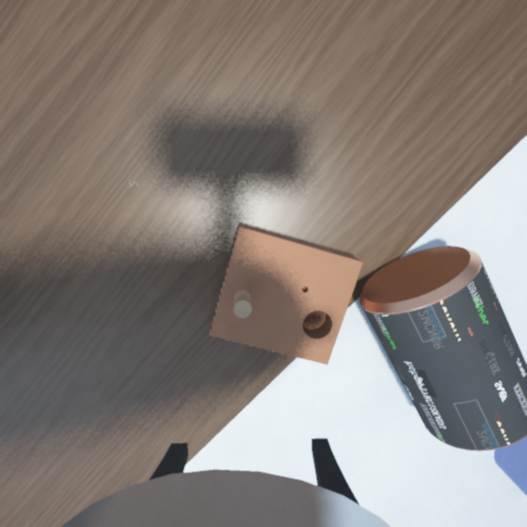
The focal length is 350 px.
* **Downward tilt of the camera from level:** 79 degrees
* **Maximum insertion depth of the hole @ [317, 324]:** 17 mm
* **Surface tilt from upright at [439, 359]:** 61 degrees
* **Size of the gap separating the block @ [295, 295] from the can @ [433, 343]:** 6 mm
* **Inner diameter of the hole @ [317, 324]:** 20 mm
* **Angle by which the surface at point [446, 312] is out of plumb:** 82 degrees
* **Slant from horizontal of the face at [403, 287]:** 90 degrees
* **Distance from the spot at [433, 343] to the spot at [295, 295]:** 84 mm
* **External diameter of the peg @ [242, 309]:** 11 mm
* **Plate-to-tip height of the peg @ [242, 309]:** 23 mm
